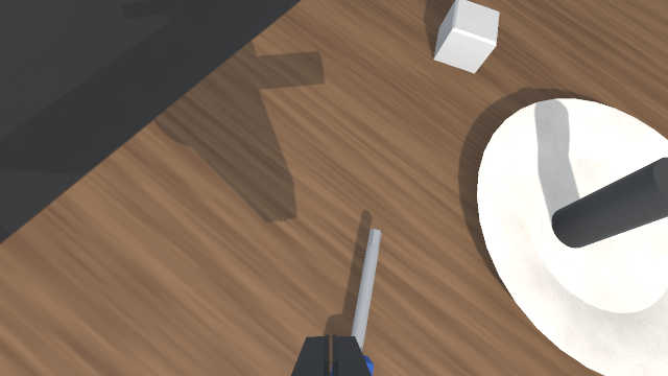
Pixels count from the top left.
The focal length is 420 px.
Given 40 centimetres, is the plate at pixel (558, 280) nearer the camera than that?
Yep

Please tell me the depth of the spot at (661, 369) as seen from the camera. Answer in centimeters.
About 22.5 centimetres

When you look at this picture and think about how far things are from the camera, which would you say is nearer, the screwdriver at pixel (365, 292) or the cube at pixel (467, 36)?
The screwdriver

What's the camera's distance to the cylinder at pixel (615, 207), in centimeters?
About 21.5 centimetres

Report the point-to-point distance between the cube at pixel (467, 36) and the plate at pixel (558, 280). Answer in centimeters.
About 16.2 centimetres

